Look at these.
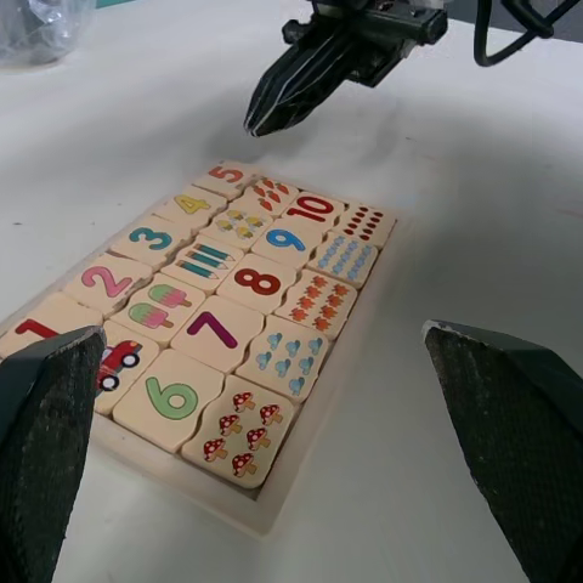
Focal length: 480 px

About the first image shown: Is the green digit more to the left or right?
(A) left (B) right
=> A
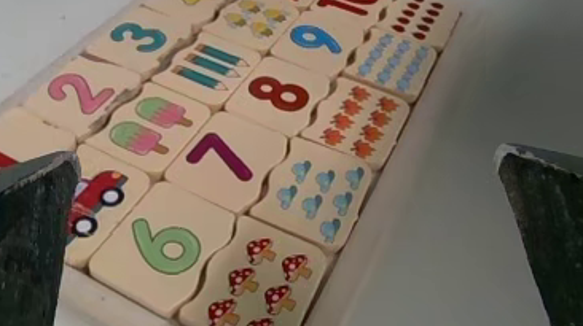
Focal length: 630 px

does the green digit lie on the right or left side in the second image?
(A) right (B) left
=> B
